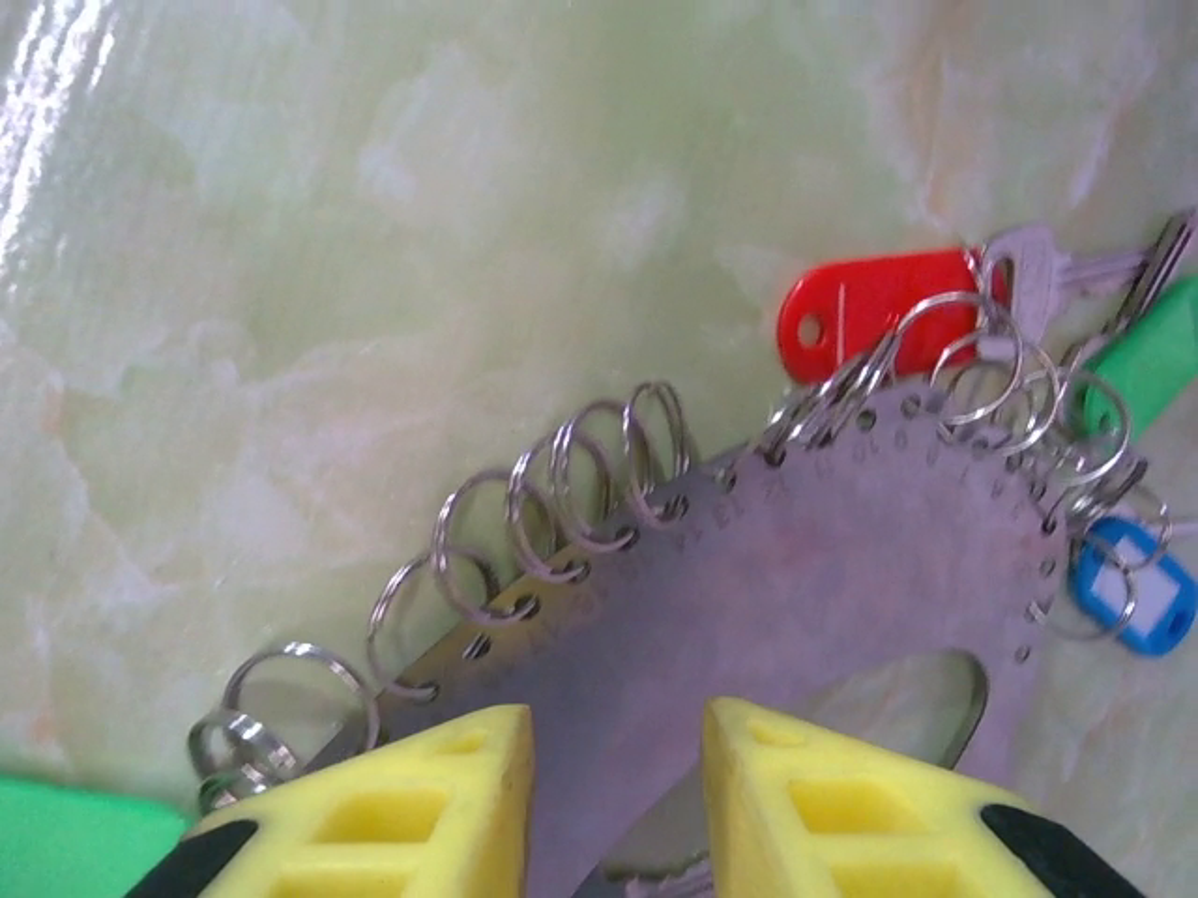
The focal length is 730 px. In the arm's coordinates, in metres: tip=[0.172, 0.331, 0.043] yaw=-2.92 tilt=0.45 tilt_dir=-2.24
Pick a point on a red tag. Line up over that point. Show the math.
Red tag: pixel (843, 304)
Going straight down, the gripper lands at: (560, 655)
Offset right in the image: about 0.054 m
Offset up in the image: about 0.054 m
Image right, in the arm's axes = (cos(yaw), sin(yaw)) = (cos(-2.92), sin(-2.92)) = (-0.976, -0.220)
Image up, in the arm's axes = (-sin(yaw), cos(yaw)) = (0.220, -0.976)
Move = offset right * image right + offset up * image up = 0.054 * (-0.976, -0.220) + 0.054 * (0.220, -0.976) = (-0.041, -0.065) m
New position = tip + move = (0.172, 0.331) + (-0.041, -0.065) = (0.131, 0.266) m
Distance to move = sqrt((-0.041)^2 + (-0.065)^2) = 0.077 m
Lined up before the move (within 0.02 m)? 0.077 >= 0.02, so no
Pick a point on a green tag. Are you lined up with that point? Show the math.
Green tag: pixel (1150, 363)
Going straight down, the gripper lands at: (560, 655)
Offset right in the image: about 0.131 m
Offset up in the image: about 0.042 m
Image right, in the arm's axes = (cos(yaw), sin(yaw)) = (cos(-2.92), sin(-2.92)) = (-0.976, -0.220)
Image up, in the arm's axes = (-sin(yaw), cos(yaw)) = (0.220, -0.976)
Move = offset right * image right + offset up * image up = 0.131 * (-0.976, -0.220) + 0.042 * (0.220, -0.976) = (-0.119, -0.070) m
New position = tip + move = (0.172, 0.331) + (-0.119, -0.070) = (0.053, 0.261) m
Distance to move = sqrt((-0.119)^2 + (-0.070)^2) = 0.138 m
Lined up (within 0.02 m)? 0.138 >= 0.02, so no
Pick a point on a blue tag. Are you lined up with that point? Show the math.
Blue tag: pixel (1167, 590)
Going straight down, the gripper lands at: (560, 655)
Offset right in the image: about 0.147 m
Offset up in the image: about -0.012 m, ignoring height (the point only appears above the landing spot because of the viewpoint)
Image right, in the arm's axes = (cos(yaw), sin(yaw)) = (cos(-2.92), sin(-2.92)) = (-0.976, -0.220)
Image up, in the arm's axes = (-sin(yaw), cos(yaw)) = (0.220, -0.976)
Move = offset right * image right + offset up * image up = 0.147 * (-0.976, -0.220) + (-0.012) * (0.220, -0.976) = (-0.146, -0.021) m
New position = tip + move = (0.172, 0.331) + (-0.146, -0.021) = (0.026, 0.310) m
Distance to move = sqrt((-0.146)^2 + (-0.021)^2) = 0.148 m
Lined up (within 0.02 m)? 0.148 >= 0.02, so no
